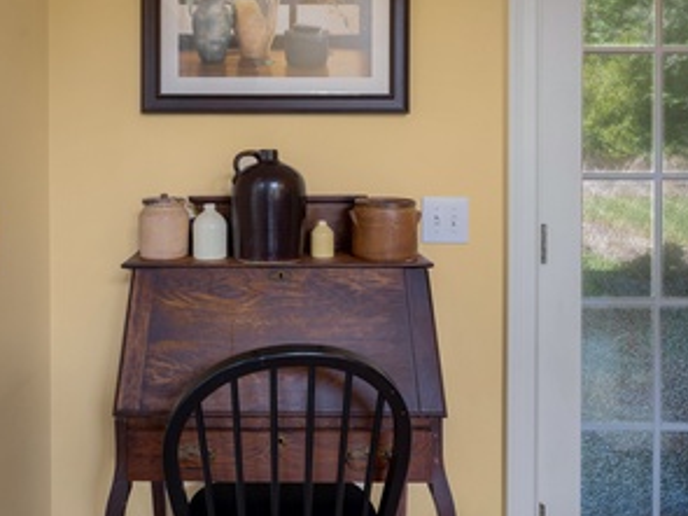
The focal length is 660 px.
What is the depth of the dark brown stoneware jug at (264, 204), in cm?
149.9
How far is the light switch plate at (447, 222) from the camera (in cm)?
175.1
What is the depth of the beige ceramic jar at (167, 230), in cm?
156.0
